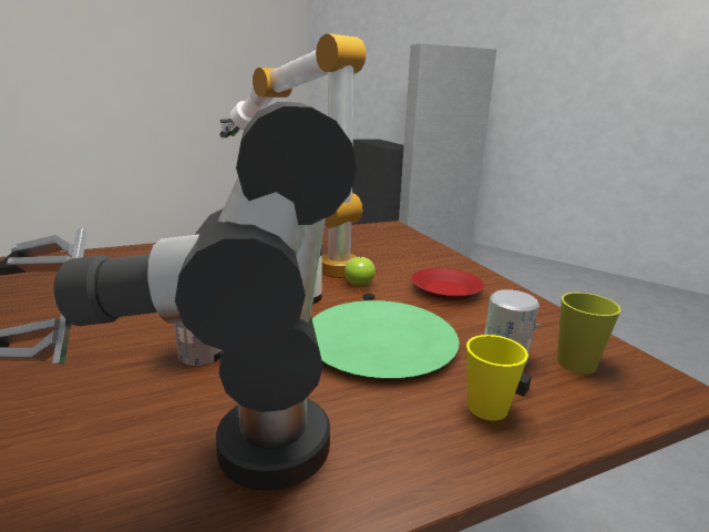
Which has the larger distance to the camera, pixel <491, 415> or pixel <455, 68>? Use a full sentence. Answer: Out of pixel <491, 415> and pixel <455, 68>, the one further from the camera is pixel <455, 68>.
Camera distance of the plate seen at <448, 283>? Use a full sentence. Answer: The picture puts the plate seen at <448, 283> at a depth of 105.6 cm.
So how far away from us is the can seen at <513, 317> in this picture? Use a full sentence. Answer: Relative to the camera, the can seen at <513, 317> sits at a depth of 70.6 cm.
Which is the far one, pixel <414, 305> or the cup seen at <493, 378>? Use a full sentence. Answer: Between the cup seen at <493, 378> and pixel <414, 305>, the one that lies farther from the camera is pixel <414, 305>.
